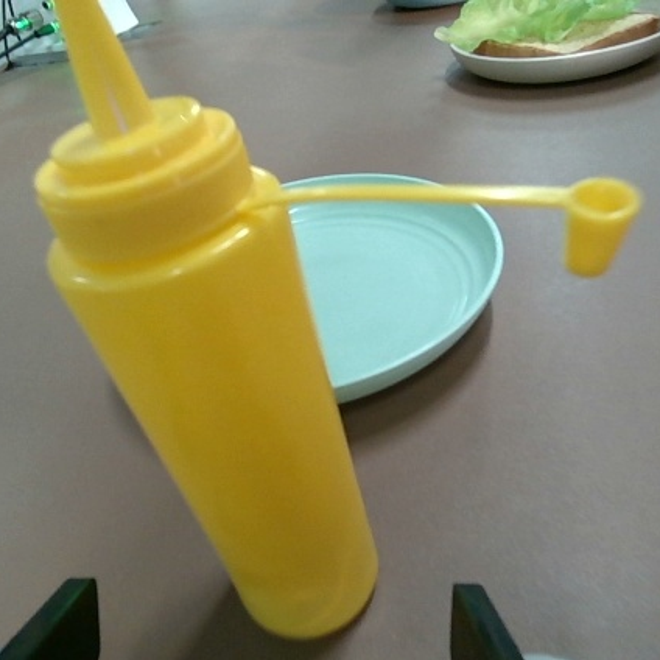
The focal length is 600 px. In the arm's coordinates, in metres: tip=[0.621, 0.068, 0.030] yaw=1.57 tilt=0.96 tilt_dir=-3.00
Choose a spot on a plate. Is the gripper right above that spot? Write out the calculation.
Plate: pixel (400, 273)
Where the gripper would land: (280, 595)
Gap right in the image ≈ 0.050 m
Gap up in the image ≈ 0.188 m
Image right, in the arm's axes = (cos(yaw), sin(yaw)) = (cos(1.57), sin(1.57)) = (0.001, 1.000)
Image up, in the arm's axes = (-sin(yaw), cos(yaw)) = (-1.000, 0.001)
Move = gap right * image right + gap up * image up = 0.050 * (0.001, 1.000) + 0.188 * (-1.000, 0.001) = (-0.188, 0.050) m
Target = tip + move = (0.621, 0.068) + (-0.188, 0.050) = (0.433, 0.118) m
Distance to move = sqrt((-0.188)^2 + 0.050^2) = 0.195 m
Lined up (within 0.02 m)? 0.195 >= 0.02, so no
